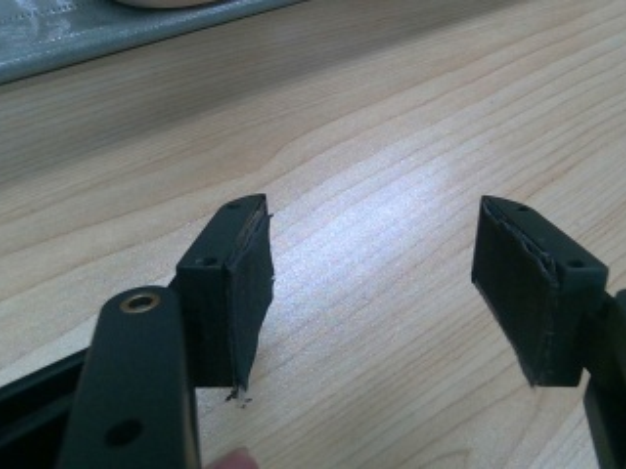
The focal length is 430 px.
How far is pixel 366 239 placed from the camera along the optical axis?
0.522 ft

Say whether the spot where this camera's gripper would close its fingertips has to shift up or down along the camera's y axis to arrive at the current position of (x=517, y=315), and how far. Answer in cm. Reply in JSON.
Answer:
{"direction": "down", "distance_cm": 2.2}

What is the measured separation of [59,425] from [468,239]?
0.143m

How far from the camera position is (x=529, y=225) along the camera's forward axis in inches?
3.42

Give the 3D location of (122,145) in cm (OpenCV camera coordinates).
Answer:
(-7.0, -3.3, 16.2)

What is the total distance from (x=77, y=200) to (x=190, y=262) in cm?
9.3

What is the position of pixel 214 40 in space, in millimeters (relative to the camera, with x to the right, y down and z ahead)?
(-44, -87, 192)

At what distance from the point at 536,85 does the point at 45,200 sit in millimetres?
227

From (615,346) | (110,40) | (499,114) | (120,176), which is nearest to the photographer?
(615,346)

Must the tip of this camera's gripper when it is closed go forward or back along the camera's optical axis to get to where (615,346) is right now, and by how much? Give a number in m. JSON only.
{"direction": "back", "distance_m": 0.042}

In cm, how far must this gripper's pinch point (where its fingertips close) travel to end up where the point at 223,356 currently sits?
4.8

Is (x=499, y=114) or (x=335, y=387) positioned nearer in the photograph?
(x=335, y=387)

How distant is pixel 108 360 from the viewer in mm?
64

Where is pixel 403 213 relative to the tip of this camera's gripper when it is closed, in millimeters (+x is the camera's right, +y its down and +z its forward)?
(23, -4, 59)

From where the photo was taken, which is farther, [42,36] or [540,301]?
[42,36]

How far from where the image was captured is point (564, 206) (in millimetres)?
180

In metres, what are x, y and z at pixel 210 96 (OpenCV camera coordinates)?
(-0.042, -0.057, 0.178)

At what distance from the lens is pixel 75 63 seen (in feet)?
0.579

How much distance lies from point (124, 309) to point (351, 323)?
0.084m

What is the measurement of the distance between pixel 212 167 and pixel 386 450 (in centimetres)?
11.5

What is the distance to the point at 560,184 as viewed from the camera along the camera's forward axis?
0.185 metres

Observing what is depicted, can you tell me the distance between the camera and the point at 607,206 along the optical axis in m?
0.184

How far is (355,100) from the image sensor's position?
0.189m

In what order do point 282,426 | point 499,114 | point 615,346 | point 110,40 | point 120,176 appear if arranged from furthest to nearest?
point 499,114 > point 110,40 > point 120,176 > point 282,426 > point 615,346

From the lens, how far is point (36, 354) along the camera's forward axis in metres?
0.128

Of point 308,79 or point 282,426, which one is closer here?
point 282,426

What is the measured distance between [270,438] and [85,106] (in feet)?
0.453
